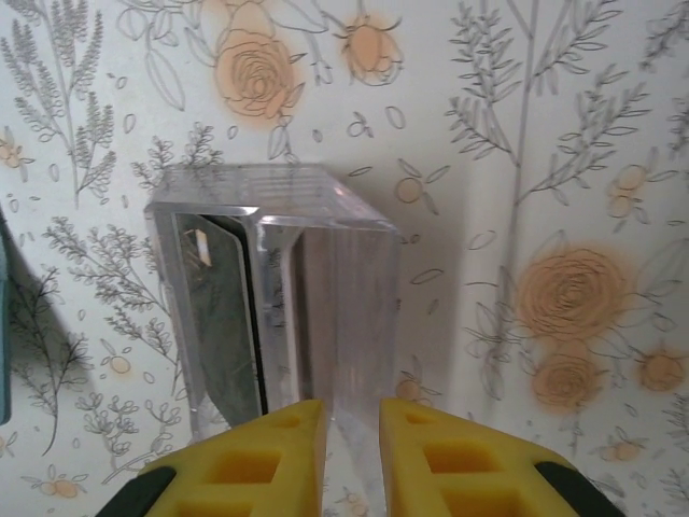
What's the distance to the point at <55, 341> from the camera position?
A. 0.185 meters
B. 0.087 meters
A
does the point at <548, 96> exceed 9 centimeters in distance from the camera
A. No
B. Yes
B
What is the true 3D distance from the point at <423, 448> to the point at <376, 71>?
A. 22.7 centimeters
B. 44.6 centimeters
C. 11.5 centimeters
C
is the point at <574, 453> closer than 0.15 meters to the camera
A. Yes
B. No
B
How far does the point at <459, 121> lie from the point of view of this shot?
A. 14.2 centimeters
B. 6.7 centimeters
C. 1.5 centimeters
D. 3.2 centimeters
A
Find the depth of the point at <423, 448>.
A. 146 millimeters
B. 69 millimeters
B
